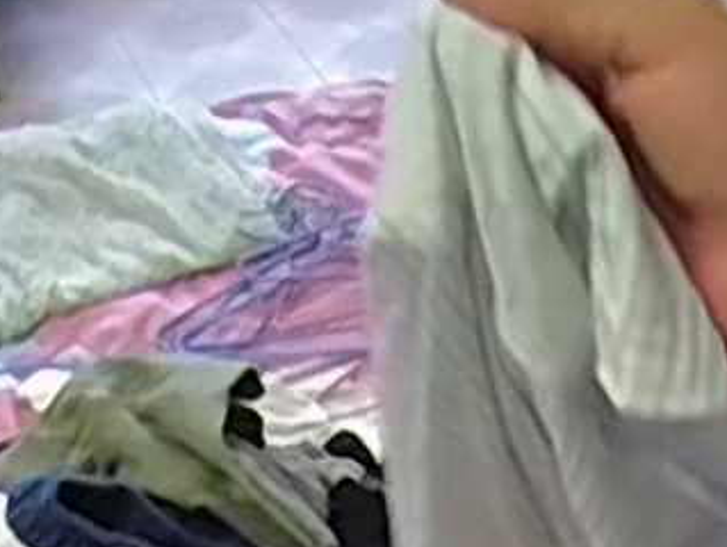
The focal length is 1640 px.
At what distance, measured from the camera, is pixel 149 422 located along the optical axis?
104.0 cm

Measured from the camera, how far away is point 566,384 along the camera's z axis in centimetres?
35.8

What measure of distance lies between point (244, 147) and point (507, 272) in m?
1.318

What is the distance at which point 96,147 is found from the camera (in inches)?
64.30

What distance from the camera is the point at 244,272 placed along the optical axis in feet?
4.812

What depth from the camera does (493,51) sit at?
34.2cm

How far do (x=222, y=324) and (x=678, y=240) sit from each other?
1.090m

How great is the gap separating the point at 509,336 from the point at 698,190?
51mm

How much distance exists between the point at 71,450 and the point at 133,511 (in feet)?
0.312

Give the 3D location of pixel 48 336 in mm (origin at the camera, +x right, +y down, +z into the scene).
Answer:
(-271, 54, 1420)

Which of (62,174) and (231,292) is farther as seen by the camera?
(62,174)

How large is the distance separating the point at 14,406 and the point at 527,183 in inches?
40.72

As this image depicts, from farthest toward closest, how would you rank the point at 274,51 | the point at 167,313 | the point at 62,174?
the point at 274,51 > the point at 62,174 > the point at 167,313

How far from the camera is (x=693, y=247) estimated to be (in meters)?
0.351

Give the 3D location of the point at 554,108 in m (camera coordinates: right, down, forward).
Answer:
(0.039, -0.034, 0.338)

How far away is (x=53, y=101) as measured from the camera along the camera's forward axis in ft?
9.376

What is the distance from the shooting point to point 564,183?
341 millimetres

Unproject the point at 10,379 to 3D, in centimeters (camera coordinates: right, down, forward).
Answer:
(-29.0, 8.7, 135.4)

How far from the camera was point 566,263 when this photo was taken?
349 millimetres

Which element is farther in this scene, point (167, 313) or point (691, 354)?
point (167, 313)

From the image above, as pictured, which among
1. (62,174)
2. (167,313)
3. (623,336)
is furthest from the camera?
(62,174)

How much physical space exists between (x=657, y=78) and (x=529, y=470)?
0.111 meters
